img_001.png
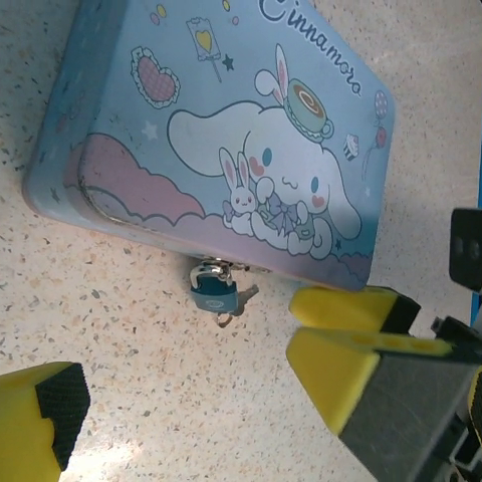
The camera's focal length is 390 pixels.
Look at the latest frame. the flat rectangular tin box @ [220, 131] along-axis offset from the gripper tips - 9 cm
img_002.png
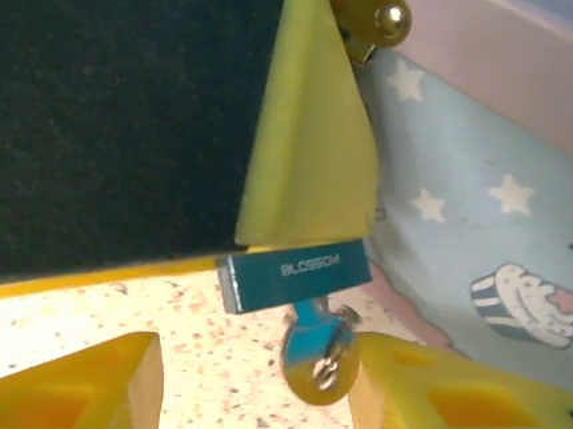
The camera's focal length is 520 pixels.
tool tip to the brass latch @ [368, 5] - 6 cm
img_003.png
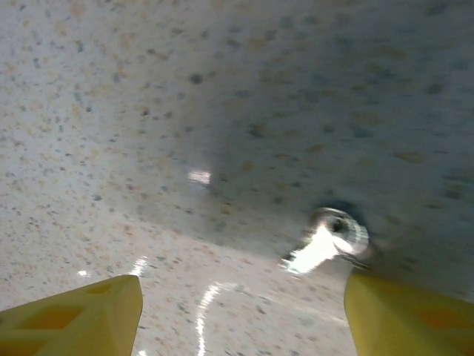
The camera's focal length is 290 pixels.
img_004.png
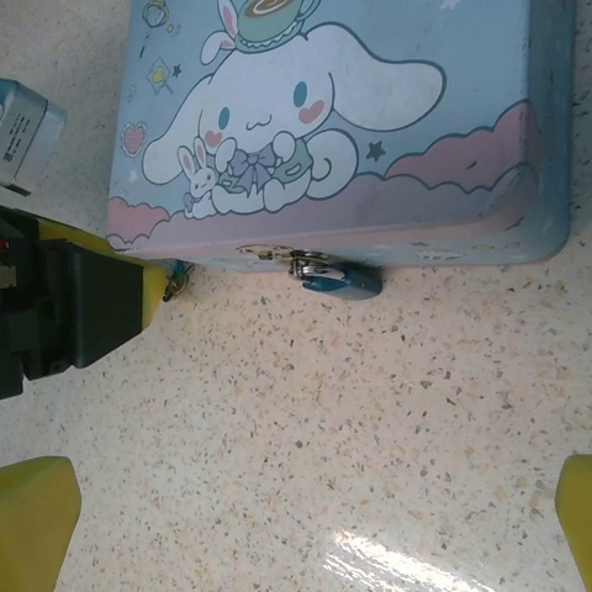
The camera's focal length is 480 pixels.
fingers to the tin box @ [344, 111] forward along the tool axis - 8 cm
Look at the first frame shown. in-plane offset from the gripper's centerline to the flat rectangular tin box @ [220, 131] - 2 cm left, 4 cm up
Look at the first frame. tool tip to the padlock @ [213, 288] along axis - 11 cm
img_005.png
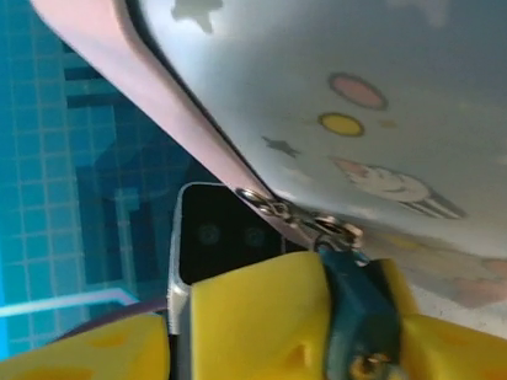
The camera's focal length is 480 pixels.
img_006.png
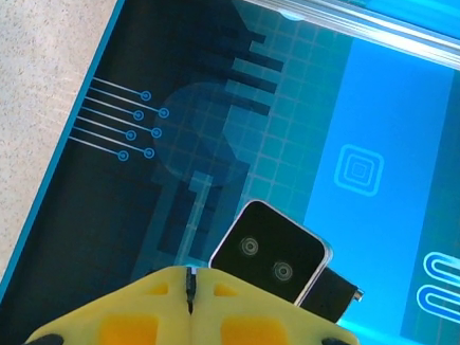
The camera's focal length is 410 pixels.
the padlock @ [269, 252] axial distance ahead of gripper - 7 cm
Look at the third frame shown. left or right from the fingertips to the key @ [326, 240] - Right
